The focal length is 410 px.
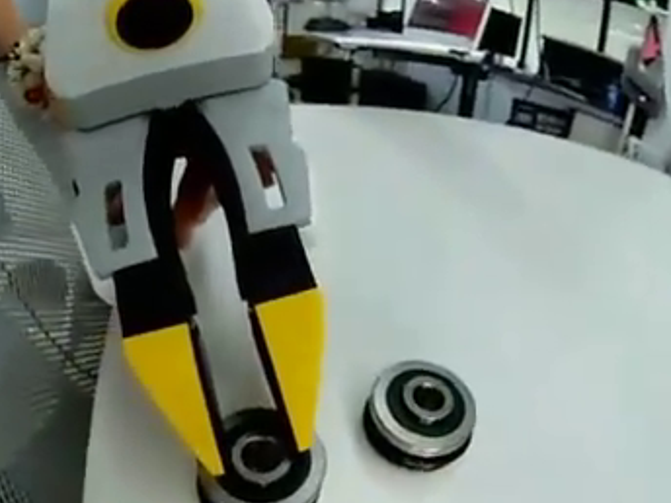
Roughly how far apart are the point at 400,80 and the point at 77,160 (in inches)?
108.07

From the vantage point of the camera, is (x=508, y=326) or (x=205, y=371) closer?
(x=205, y=371)

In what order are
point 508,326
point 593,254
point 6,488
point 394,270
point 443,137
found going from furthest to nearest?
point 443,137, point 593,254, point 394,270, point 508,326, point 6,488

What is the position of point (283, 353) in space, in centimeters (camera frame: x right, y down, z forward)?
(-1.5, 3.1, 12.1)

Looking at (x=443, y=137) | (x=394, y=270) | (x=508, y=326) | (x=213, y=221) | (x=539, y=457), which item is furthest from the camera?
(x=443, y=137)

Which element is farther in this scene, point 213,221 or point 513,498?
point 213,221

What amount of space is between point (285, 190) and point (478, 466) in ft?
0.420

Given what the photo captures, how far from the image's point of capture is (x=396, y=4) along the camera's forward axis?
4627mm

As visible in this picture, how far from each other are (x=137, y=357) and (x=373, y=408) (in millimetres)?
85

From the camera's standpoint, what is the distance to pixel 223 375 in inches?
6.49

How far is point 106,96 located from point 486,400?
0.195m

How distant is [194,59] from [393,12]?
556.6cm

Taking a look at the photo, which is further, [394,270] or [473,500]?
[394,270]

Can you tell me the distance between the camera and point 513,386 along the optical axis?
179mm

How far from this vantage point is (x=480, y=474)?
138 millimetres

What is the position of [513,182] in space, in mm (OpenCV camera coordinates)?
(199, -82, 426)

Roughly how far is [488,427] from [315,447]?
82 millimetres

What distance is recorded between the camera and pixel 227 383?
0.161 meters

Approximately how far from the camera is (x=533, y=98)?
1.887 metres

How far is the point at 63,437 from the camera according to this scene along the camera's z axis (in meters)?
0.140

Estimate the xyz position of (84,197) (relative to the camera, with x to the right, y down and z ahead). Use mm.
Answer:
(-85, -22, 124)

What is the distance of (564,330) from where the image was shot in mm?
221

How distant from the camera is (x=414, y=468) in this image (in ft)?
0.442
